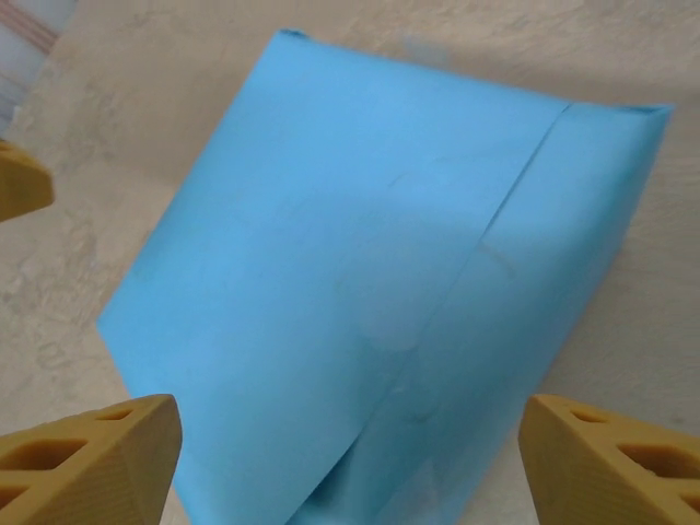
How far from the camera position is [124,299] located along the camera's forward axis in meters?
0.176

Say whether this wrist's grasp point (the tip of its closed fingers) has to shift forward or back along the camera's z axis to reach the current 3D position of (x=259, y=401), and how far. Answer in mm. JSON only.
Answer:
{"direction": "forward", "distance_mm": 29}

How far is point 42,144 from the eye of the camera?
471mm

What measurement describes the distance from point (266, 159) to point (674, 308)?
0.508ft

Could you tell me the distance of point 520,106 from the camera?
0.120 m

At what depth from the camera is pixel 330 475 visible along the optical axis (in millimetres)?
109

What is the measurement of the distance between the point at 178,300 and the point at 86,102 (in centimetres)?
40.5

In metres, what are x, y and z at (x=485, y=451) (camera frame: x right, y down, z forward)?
(0.043, 0.060, 0.134)

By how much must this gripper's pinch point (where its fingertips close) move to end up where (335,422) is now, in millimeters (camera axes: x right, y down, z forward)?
(-4, 8, 18)

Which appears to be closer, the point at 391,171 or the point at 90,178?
the point at 391,171

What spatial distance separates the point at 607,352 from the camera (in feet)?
0.510

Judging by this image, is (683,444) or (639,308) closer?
(683,444)

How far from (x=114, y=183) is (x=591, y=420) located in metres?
0.389

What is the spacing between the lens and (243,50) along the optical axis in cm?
33.4

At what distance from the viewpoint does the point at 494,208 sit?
113mm

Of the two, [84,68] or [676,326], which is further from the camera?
[84,68]

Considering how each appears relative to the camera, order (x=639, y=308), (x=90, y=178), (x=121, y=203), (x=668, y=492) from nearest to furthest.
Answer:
(x=668, y=492) → (x=639, y=308) → (x=121, y=203) → (x=90, y=178)

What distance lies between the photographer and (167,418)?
0.296 ft

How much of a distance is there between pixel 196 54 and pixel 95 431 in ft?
1.212

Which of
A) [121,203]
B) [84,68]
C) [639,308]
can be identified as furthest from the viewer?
[84,68]

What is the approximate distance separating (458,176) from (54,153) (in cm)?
48.1

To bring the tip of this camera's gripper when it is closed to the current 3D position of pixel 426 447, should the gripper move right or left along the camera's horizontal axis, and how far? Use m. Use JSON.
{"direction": "right", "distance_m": 0.019}

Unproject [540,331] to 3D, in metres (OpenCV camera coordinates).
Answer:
(0.050, 0.019, 0.112)

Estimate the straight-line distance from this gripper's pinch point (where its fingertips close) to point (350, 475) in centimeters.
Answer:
2.5

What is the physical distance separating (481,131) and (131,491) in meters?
0.119

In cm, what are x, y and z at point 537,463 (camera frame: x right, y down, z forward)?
(3.9, 4.1, 8.7)

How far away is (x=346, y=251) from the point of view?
5.05 inches
